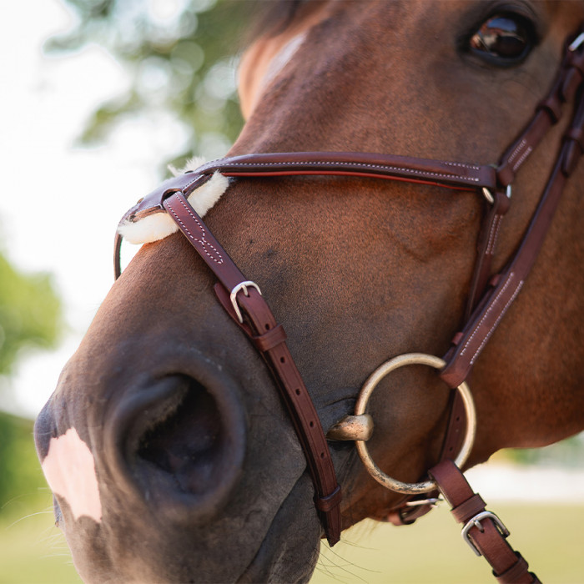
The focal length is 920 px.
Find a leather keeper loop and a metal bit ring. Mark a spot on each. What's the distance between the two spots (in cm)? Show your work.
Leather keeper loop: at (269, 339), depth ≈ 47.6 cm
Metal bit ring: at (363, 406), depth ≈ 50.4 cm
Gap in the image plane ≈ 6.4 cm
Depth gap = 50.4 - 47.6 = 2.8 cm
Total distance = √(gap in the image plane² + depth gap²) = √(6.4² + 2.8²) = 7.0 cm
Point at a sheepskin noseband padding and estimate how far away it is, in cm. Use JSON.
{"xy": [163, 219], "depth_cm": 51.0}
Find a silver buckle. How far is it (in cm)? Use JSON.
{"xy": [481, 529], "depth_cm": 53.4}
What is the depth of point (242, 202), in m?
0.518
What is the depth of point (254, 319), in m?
0.475
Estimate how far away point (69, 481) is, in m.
0.466
